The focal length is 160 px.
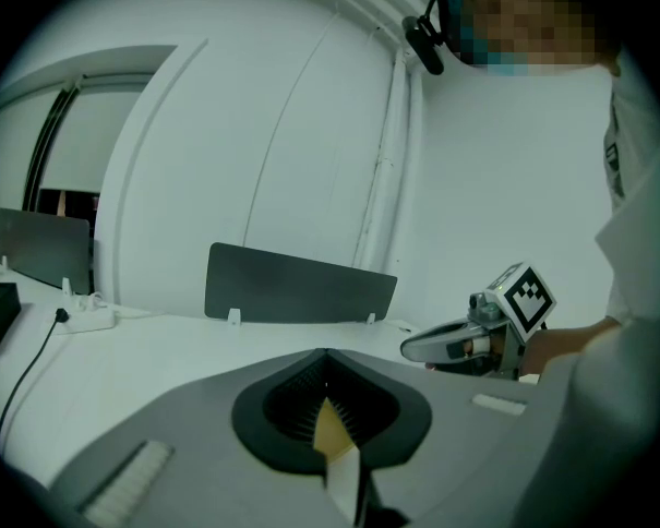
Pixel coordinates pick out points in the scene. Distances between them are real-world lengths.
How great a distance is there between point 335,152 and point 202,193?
570mm

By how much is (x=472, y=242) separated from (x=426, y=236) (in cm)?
25.8

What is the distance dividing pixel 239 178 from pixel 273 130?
238 millimetres

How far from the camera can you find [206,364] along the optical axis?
276 millimetres

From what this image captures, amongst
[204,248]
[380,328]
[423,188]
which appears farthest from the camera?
[423,188]

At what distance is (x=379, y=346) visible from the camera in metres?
0.575

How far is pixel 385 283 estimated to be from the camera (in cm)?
77.1

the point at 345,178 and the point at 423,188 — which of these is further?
the point at 423,188

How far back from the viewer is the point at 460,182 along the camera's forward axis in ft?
2.450

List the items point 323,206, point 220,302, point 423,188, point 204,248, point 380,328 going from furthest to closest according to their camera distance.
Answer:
1. point 423,188
2. point 380,328
3. point 323,206
4. point 204,248
5. point 220,302

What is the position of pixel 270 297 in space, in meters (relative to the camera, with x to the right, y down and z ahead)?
(-0.196, 0.109, 0.513)

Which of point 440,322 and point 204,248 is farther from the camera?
point 440,322

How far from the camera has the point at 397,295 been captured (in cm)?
95.3

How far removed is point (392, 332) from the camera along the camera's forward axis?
736 mm

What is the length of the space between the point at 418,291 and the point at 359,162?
767 millimetres

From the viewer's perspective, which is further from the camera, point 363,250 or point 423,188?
point 423,188

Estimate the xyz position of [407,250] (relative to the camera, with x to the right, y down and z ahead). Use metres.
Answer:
(0.462, -0.082, 0.933)

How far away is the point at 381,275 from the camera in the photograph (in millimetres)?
744

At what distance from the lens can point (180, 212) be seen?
0.413 metres

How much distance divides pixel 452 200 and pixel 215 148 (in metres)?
1.137

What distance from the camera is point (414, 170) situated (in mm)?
847

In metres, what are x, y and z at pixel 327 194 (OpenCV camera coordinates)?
(-0.008, -0.301, 0.683)

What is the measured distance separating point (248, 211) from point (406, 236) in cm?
80.6
